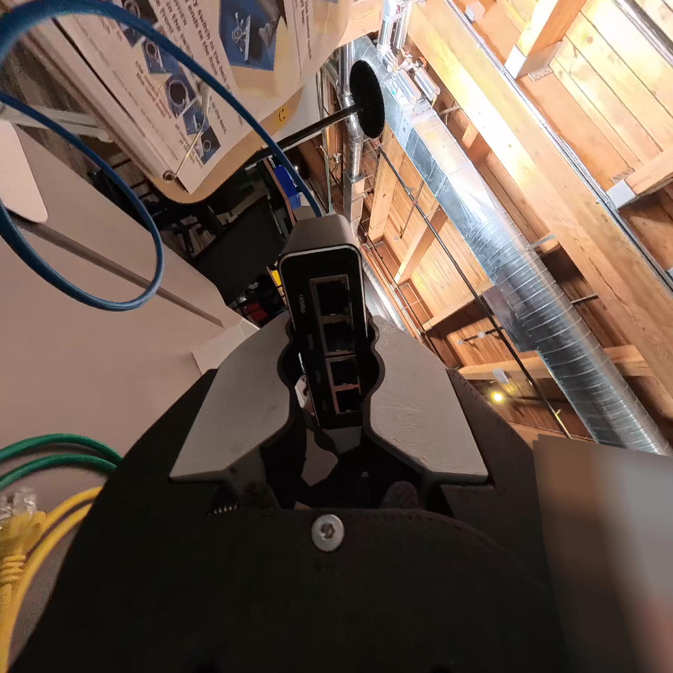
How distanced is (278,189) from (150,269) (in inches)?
80.77

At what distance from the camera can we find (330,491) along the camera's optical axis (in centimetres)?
19.7

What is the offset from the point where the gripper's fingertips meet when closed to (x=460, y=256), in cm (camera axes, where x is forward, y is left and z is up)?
(436.2, -197.2, 127.5)

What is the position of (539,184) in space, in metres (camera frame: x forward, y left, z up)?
(2.118, -1.521, 1.140)

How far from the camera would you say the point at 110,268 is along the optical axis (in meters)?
0.37

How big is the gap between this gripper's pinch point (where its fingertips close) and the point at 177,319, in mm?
437

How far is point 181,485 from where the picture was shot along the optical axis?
0.201 ft

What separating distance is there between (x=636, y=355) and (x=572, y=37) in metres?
2.44

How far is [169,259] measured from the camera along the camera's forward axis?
59.9 cm

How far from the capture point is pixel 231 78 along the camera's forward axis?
0.943ft

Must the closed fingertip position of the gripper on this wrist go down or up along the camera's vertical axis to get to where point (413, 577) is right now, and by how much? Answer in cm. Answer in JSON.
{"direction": "down", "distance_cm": 4.7}

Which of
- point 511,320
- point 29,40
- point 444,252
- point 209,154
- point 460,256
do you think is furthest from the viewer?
point 444,252

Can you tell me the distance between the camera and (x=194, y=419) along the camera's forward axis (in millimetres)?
76

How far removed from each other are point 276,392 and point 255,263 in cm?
123.7

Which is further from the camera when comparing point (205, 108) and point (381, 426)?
point (205, 108)

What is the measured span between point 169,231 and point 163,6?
343.1cm

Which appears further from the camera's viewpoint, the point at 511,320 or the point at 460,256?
the point at 460,256

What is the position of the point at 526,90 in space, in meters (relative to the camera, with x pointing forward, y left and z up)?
(2.172, -1.460, 1.894)

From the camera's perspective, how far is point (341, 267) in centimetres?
9.4

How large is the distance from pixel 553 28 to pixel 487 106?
0.50 metres

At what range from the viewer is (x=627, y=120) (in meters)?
1.94

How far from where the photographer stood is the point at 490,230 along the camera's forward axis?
242.8 cm

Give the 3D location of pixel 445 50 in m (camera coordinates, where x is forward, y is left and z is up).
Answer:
(2.270, -0.875, 2.298)

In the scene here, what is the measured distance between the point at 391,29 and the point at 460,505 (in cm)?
344.3

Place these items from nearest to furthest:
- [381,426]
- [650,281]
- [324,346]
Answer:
1. [381,426]
2. [324,346]
3. [650,281]

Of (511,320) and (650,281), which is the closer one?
(650,281)

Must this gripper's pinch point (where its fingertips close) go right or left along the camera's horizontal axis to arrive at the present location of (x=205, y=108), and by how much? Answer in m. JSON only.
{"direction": "left", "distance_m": 0.132}
